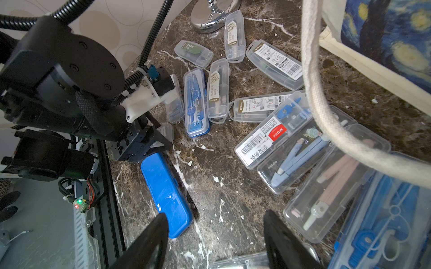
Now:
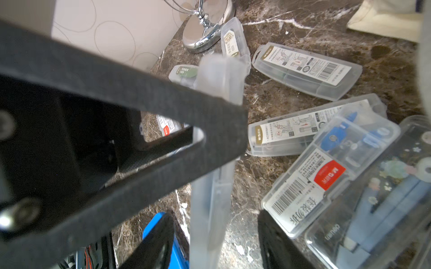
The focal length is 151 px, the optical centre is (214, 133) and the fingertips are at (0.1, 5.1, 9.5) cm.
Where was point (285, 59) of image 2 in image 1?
[269, 55]
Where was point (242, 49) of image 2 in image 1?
[240, 39]
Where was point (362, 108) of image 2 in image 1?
[305, 96]
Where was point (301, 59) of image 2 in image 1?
[279, 57]
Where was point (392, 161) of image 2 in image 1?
[312, 128]
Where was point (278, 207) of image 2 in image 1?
[245, 150]
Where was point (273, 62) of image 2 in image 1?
[260, 56]
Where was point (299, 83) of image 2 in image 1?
[274, 75]
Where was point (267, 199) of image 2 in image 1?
[239, 146]
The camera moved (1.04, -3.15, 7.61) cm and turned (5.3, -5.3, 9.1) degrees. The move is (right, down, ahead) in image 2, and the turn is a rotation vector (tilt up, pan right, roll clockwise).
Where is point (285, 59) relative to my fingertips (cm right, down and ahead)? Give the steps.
In image 1: (269, 55)
Lens distortion: small, but non-square pixels can throw off triangulation
Depth by eye ≈ 20.5 cm
Right of the camera ≈ 9.6 cm
Down from the camera ≈ -9.5 cm
Offset = (right, down, depth) − fingertips = (9.6, -9.5, 20.5) − (0.1, 5.1, 9.5) = (9.5, -14.6, 11.0) cm
Between the fingers? no
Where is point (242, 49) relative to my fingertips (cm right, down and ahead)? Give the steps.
In image 1: (240, 39)
Lens distortion: small
Without the rotation = (240, 39) rotated by (-5.3, 5.3, -9.1) degrees = (239, 52)
Shift in x = 239 − 242 = -3 px, too small to triangulate
Depth by eye ≈ 26.1 cm
Right of the camera ≈ 4.8 cm
Down from the camera ≈ -13.6 cm
Offset = (right, down, depth) − fingertips = (4.8, -13.6, 26.1) − (0.1, 5.1, 9.5) = (4.7, -18.7, 16.6) cm
Between the fingers? no
